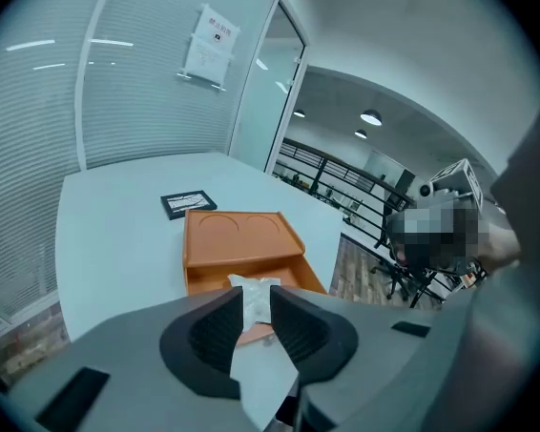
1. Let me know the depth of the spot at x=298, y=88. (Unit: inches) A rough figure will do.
61
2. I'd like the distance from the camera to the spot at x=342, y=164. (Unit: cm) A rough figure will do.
182
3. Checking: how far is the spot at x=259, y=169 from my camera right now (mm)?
2041
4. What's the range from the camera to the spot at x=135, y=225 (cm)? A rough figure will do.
28
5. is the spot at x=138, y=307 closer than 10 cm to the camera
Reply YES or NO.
NO
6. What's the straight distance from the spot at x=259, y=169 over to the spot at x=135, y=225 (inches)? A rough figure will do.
75
